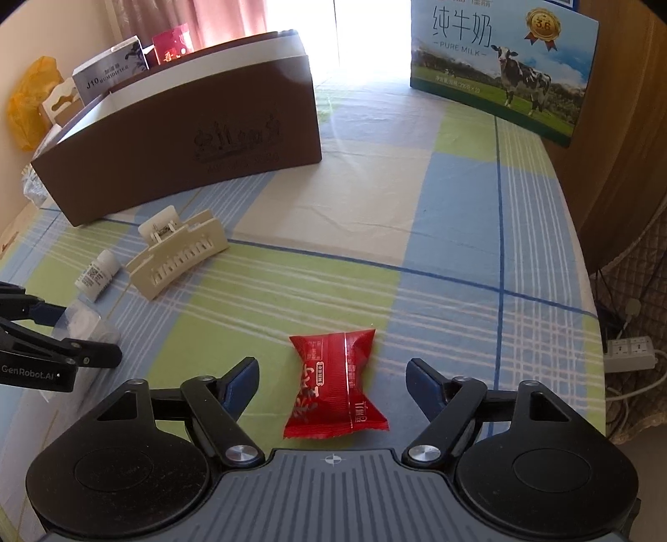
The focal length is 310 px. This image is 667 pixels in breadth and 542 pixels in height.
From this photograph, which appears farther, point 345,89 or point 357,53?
point 357,53

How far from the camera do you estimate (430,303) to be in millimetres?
203

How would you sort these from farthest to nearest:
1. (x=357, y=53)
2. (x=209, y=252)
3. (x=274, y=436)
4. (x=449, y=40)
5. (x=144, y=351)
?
(x=357, y=53) > (x=449, y=40) > (x=209, y=252) > (x=144, y=351) > (x=274, y=436)

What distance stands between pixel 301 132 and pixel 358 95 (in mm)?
222

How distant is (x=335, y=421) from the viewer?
0.12 m

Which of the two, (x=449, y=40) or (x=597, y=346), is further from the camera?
(x=449, y=40)

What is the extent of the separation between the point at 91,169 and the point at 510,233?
42.8cm

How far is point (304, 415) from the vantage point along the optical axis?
124 millimetres

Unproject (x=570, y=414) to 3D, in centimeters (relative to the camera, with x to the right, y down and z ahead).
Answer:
(6.6, 3.5, 6.3)

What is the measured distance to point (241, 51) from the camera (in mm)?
366

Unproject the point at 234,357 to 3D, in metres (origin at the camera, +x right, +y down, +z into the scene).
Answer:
(-0.065, 0.045, 0.193)

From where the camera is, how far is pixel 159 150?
0.847 ft

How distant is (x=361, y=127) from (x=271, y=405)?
1.089 ft

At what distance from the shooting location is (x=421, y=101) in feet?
1.29

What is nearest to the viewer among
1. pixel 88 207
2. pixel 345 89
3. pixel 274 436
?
pixel 274 436

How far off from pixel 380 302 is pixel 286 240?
94 mm

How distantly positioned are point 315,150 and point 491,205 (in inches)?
7.09

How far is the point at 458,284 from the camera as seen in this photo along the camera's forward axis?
0.686ft

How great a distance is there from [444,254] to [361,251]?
64 millimetres

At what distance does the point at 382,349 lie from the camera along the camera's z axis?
18.8 cm

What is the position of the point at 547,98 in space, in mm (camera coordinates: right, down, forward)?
(285, -252, 281)

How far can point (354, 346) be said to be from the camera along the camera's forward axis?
0.466 feet

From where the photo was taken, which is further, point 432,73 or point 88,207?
point 432,73
